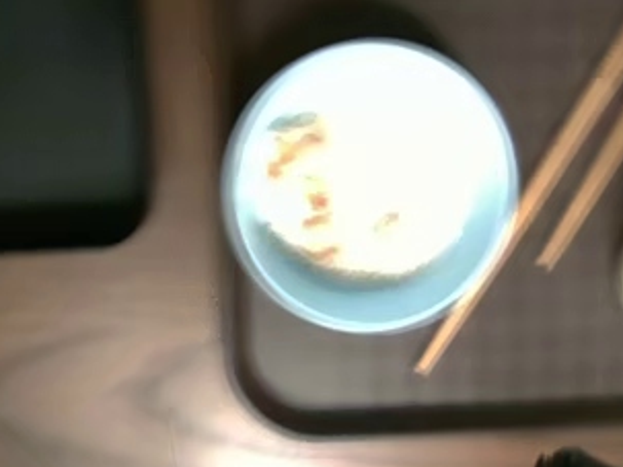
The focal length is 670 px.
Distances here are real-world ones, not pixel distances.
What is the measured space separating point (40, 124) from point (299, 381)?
0.578 ft

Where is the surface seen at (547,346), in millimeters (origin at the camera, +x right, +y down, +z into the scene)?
(118, 58, 351)

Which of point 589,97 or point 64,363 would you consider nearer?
point 64,363

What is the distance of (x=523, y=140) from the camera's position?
34.0 cm

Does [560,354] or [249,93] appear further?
[560,354]

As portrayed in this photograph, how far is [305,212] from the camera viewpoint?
0.31m

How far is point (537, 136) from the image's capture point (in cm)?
34.1

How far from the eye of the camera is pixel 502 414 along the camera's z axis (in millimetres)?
350

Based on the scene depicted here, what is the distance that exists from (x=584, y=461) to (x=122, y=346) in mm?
270

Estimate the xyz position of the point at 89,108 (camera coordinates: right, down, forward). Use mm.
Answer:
(-104, -59, 305)

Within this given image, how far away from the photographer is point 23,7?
0.974 feet

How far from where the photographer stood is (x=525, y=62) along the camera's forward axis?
13.26 inches

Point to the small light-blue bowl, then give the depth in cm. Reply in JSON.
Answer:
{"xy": [371, 186], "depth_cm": 31.5}

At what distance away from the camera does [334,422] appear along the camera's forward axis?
336 millimetres

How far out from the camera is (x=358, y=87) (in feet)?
0.99

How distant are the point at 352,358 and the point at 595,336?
12.5 cm

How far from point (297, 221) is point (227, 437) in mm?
116
